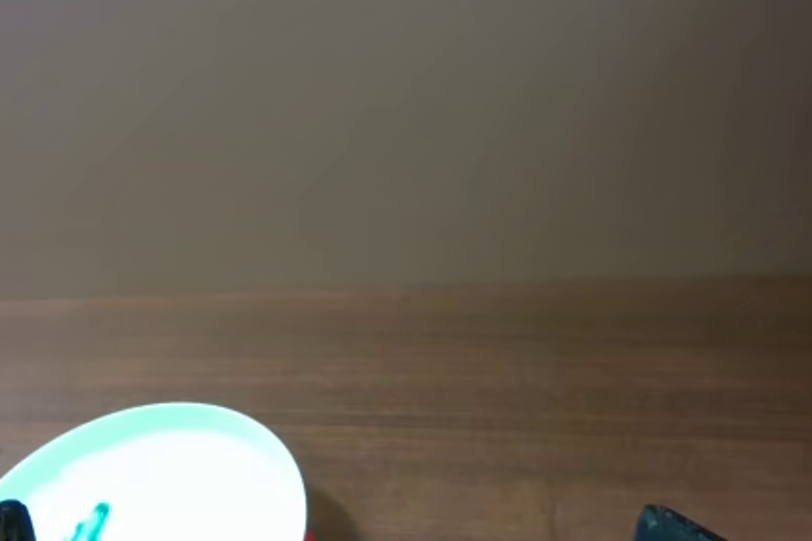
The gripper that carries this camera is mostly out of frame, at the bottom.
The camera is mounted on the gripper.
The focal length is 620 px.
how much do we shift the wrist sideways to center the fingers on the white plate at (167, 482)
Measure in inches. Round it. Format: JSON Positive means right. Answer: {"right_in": -4}
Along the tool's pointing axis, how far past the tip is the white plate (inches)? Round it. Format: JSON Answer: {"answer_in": 8}
